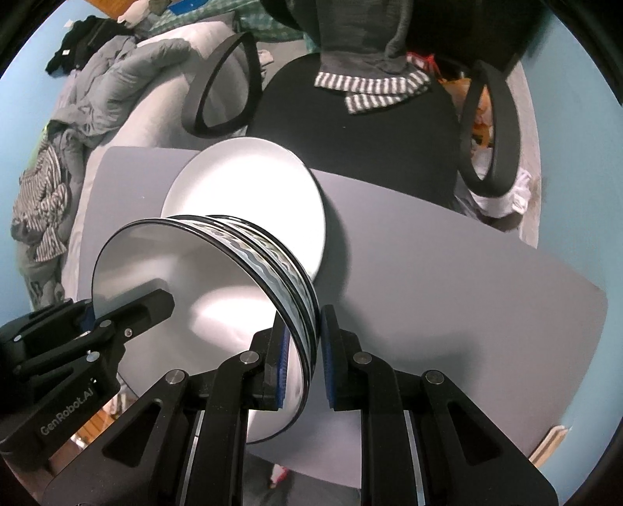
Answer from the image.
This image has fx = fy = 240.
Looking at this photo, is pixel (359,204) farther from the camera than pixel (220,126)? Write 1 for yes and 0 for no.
0
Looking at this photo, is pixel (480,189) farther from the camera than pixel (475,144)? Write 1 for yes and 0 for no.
0
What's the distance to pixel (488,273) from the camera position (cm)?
17.6 cm.
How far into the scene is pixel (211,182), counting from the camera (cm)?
20.7 cm.
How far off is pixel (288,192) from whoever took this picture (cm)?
18.4 cm.
